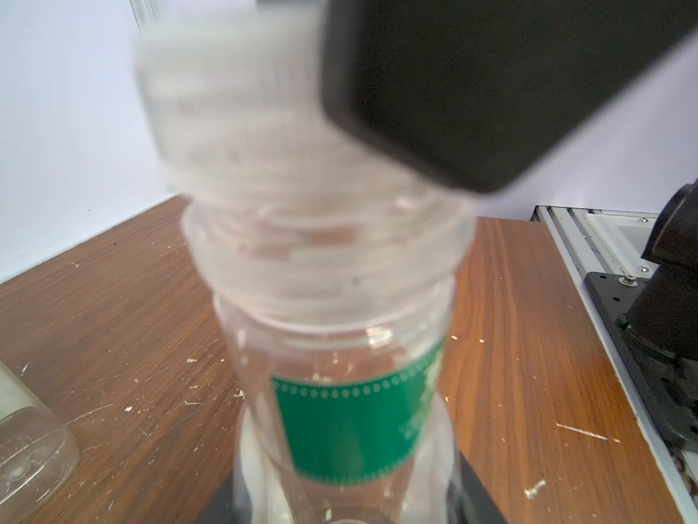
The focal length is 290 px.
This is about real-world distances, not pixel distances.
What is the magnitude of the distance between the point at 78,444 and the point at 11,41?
0.511 metres

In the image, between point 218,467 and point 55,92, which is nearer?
point 218,467

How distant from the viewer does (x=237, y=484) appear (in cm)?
7.1

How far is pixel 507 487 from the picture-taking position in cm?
18.2

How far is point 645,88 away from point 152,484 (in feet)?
2.196

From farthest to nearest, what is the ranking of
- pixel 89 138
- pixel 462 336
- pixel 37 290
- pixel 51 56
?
pixel 89 138 → pixel 51 56 → pixel 37 290 → pixel 462 336

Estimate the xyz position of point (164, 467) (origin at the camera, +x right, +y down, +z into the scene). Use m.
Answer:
(-0.127, 0.132, 0.185)

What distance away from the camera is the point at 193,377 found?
0.799 ft

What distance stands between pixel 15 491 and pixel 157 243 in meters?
0.348

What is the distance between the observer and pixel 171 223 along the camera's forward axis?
0.515 metres

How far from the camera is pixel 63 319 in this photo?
1.003 ft

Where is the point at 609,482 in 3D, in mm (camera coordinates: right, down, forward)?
(165, 130, 187)

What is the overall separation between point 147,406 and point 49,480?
0.216ft

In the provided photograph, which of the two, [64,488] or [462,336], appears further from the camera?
[462,336]

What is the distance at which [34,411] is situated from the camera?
0.527 ft

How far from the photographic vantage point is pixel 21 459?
153 millimetres

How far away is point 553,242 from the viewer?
0.434 m

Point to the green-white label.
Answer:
(345, 409)
